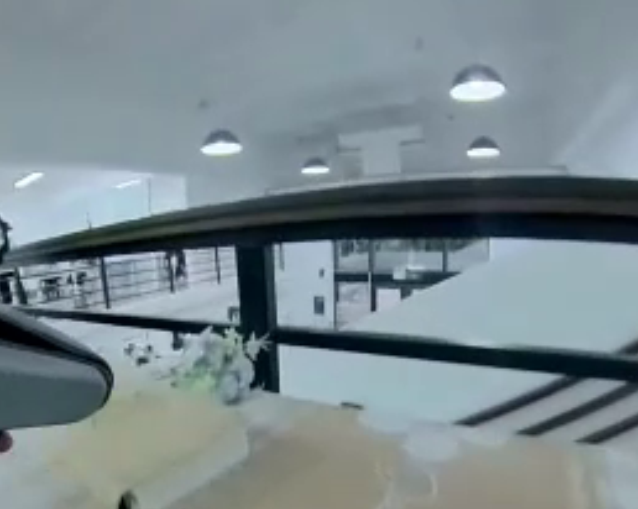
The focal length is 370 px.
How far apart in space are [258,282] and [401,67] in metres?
4.719

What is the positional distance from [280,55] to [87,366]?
15.471 ft

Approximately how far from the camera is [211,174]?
604.2cm

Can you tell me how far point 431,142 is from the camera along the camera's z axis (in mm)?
5785

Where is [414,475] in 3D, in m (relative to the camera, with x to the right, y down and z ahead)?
(0.094, 0.195, 0.299)

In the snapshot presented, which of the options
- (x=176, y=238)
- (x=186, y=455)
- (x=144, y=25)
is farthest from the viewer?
(x=144, y=25)

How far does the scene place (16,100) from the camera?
10.465 ft

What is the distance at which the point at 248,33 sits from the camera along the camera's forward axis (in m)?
3.773

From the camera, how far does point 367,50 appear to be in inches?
167.29

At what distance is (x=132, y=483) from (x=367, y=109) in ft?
19.181

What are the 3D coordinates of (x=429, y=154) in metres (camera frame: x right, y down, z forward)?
(1.708, -1.570, 5.919)

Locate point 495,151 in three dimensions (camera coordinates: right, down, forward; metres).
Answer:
(2.527, -1.514, 5.342)

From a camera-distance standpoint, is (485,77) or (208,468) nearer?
(208,468)

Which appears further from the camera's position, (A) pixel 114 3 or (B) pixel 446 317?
(A) pixel 114 3

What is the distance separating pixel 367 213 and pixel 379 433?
29.1 cm

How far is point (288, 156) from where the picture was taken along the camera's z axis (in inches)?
253.14

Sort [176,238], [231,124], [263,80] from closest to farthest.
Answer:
[176,238] → [263,80] → [231,124]

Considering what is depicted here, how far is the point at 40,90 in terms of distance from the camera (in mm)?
3338

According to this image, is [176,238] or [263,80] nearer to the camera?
[176,238]

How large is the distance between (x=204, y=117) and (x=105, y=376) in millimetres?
5649

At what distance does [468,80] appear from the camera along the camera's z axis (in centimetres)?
325.1

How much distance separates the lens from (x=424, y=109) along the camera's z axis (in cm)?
541.5

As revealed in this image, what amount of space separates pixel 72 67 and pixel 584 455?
474.9 centimetres
